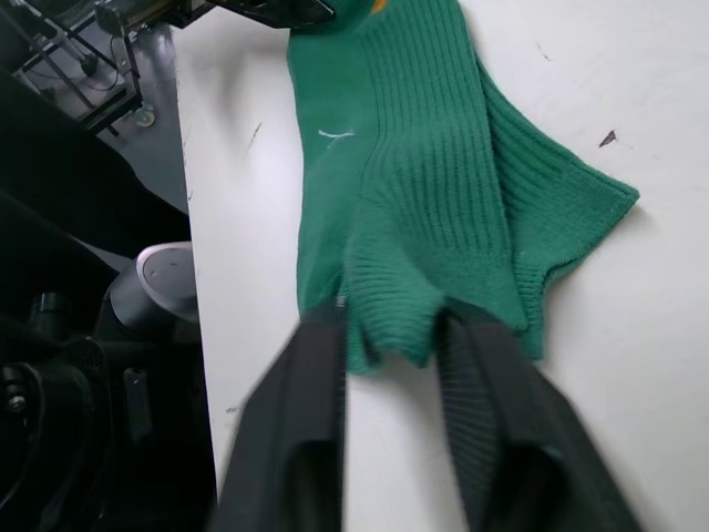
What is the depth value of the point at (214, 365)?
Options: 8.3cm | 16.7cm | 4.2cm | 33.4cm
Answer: 16.7cm
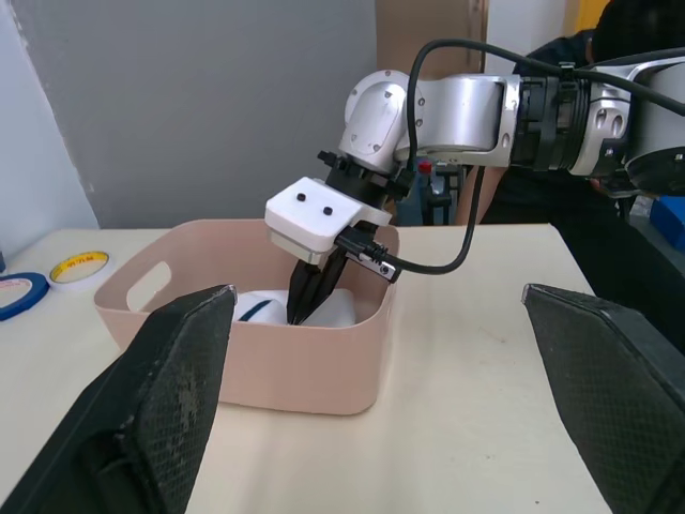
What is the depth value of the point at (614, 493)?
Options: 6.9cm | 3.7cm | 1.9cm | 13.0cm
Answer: 6.9cm
